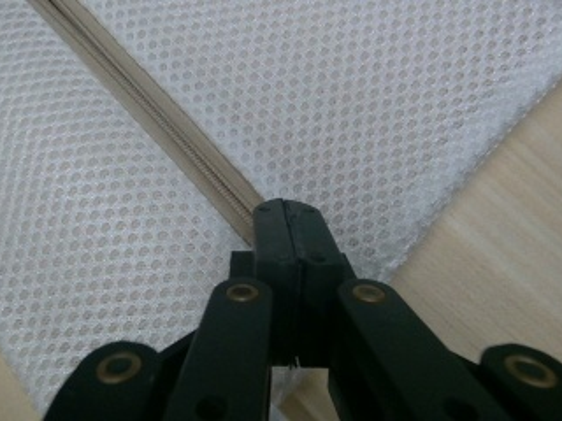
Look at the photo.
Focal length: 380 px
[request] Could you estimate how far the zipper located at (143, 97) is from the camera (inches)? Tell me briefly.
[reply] Roughly 4.8 inches.
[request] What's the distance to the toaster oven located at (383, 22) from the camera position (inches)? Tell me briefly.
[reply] I don't see a toaster oven.
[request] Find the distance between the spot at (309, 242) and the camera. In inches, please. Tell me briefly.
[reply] About 3.1 inches from the camera.
